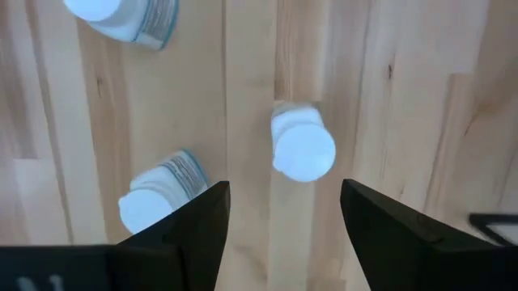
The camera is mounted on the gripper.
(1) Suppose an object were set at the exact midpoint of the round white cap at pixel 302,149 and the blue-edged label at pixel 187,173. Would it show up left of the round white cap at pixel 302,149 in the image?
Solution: yes
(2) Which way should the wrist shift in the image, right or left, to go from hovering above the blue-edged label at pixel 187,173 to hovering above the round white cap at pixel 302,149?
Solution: right
